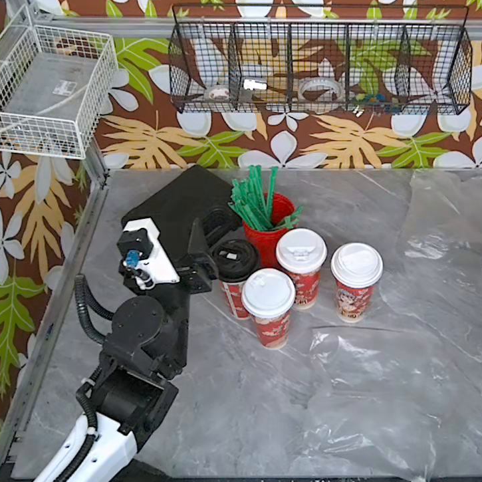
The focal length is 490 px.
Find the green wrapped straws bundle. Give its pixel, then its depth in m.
(255, 205), 0.970 m
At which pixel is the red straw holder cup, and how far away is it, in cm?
(281, 205), 98.1 cm
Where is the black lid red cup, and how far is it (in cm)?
(232, 260), 84.9 cm
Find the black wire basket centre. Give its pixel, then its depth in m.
(356, 57), 0.974 m
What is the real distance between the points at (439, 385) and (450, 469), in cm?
13.9
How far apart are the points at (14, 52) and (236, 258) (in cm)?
53.3
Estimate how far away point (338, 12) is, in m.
0.937
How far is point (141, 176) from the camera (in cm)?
123.1
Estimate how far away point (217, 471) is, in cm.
80.2
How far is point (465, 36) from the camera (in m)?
0.918
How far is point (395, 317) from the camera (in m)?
0.982
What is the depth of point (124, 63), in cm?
102.9
